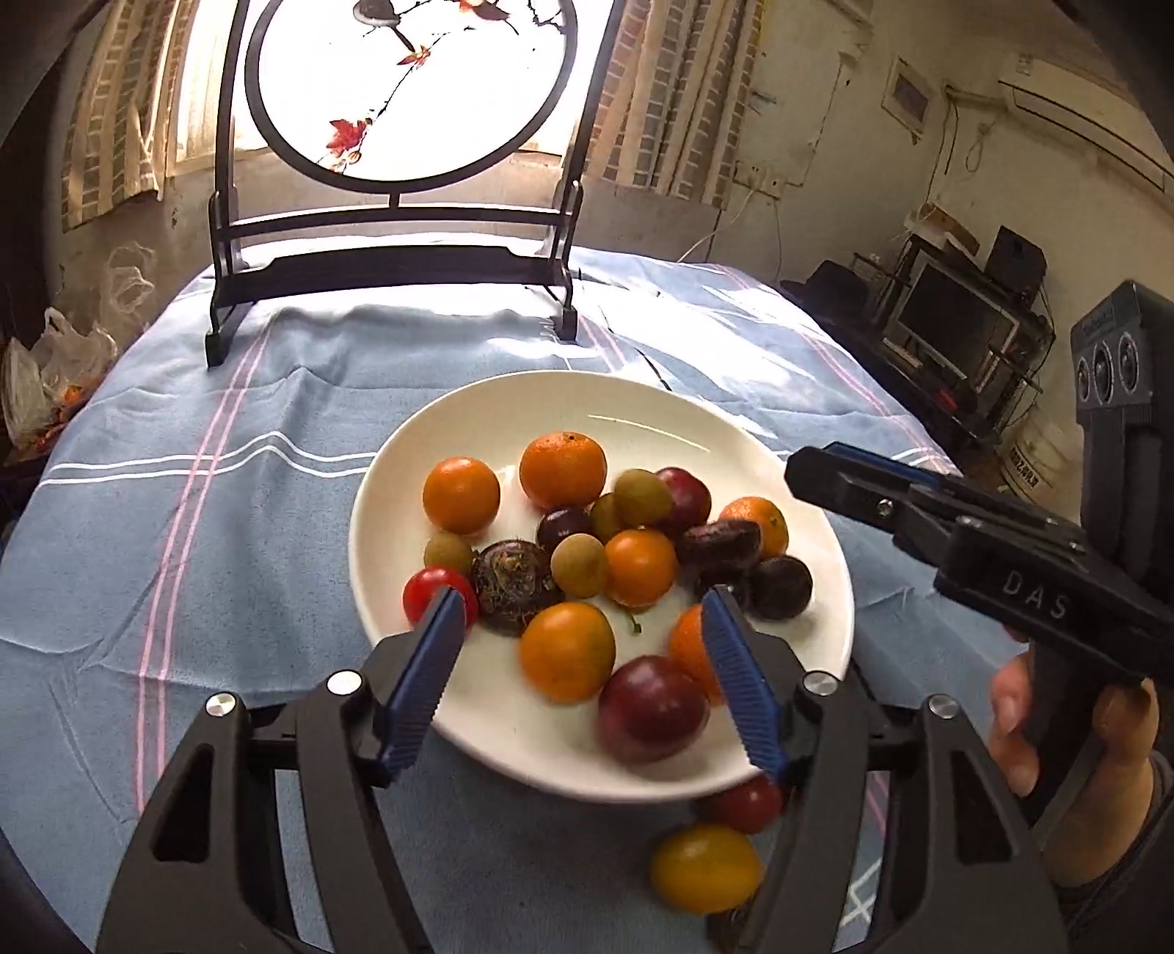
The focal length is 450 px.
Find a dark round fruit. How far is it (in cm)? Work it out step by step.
Location: (515, 588)
Edges: (477, 600), (550, 573)
Size in pixels = √((550 - 477)² + (600 - 573)²) = 78 px
Real size ≈ 3.3 cm
Distance from the camera = focal length × real size / size in pixels = 450 × 3.3 / 78 = 19.0 cm
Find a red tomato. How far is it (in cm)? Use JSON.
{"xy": [748, 806], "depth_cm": 12.8}
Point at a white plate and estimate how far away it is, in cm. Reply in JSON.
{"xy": [491, 713], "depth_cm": 15.3}
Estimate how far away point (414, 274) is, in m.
0.38
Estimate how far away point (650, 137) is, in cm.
76.7
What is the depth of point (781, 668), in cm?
8.1
